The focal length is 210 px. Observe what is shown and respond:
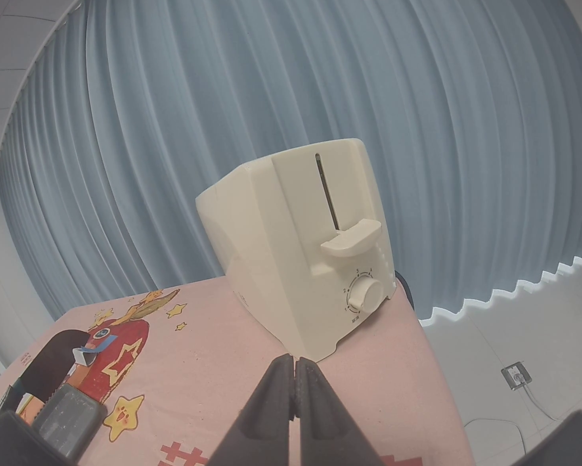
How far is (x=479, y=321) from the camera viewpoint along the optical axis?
768 millimetres

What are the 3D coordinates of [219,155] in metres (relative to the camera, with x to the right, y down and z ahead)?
(-0.293, -0.323, 0.806)

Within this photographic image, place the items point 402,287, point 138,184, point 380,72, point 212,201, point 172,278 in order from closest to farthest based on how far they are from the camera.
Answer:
point 212,201 → point 402,287 → point 380,72 → point 138,184 → point 172,278

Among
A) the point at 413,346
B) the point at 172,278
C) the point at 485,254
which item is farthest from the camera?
the point at 172,278

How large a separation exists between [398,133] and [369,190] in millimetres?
728

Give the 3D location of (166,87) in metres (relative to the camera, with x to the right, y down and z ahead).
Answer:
(-0.555, -0.663, 0.742)

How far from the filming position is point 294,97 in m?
0.69

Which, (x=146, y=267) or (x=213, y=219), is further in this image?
(x=146, y=267)

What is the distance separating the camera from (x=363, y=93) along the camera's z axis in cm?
67.8

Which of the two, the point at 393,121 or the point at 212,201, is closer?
the point at 212,201

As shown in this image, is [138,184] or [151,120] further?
[138,184]

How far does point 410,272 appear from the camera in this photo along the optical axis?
0.89 m

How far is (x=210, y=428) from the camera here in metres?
0.11

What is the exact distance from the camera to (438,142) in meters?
0.68

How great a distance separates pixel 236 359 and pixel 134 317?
1.036 ft

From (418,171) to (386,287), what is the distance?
73.2cm

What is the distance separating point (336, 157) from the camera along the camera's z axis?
147 mm

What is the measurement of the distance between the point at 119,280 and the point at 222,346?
4.874ft

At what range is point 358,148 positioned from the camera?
0.512 feet

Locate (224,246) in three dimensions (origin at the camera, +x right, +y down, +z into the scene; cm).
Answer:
(-6.6, 1.2, 19.9)

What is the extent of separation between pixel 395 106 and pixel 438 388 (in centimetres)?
86.9

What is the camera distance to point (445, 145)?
669 millimetres

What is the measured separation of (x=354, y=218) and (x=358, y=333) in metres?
0.10
